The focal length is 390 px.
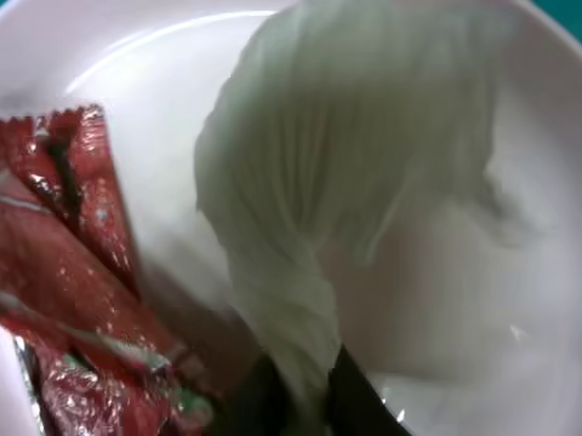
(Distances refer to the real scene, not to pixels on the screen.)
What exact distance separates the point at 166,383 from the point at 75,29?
84mm

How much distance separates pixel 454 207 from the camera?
9.0cm

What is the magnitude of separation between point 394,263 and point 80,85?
0.292 ft

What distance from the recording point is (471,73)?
0.08 metres

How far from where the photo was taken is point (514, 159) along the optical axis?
0.284ft

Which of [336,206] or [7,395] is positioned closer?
[336,206]

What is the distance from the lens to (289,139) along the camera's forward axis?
0.304ft

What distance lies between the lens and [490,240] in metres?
0.09

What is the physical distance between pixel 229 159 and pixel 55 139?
0.144 ft

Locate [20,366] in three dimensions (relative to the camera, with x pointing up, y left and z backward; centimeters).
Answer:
(-4.4, 8.0, -11.9)

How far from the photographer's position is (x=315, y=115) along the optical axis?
0.299 feet

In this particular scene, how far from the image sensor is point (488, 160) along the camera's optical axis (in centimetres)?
8.7

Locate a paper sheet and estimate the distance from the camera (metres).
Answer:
(332,182), 0.092 metres

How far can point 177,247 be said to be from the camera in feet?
0.34

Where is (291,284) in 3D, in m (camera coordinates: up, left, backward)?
(-0.016, 0.000, -0.095)

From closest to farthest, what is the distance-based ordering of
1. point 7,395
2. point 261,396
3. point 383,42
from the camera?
point 261,396, point 383,42, point 7,395

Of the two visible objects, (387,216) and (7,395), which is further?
(7,395)
